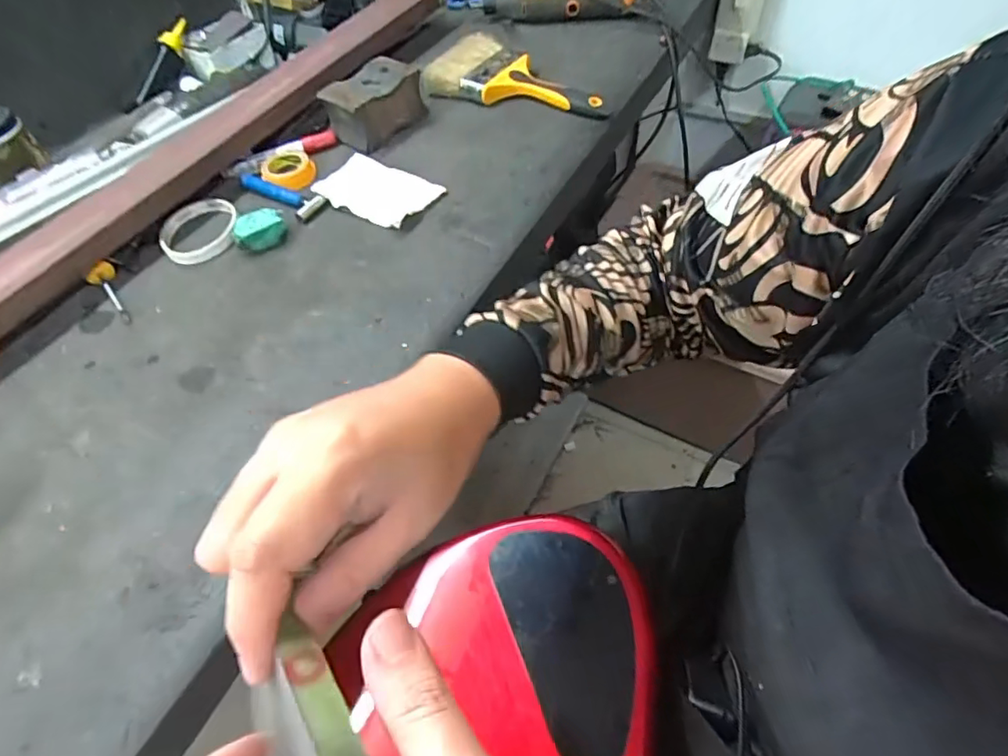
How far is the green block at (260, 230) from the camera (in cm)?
54.8
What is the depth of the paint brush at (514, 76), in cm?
67.2
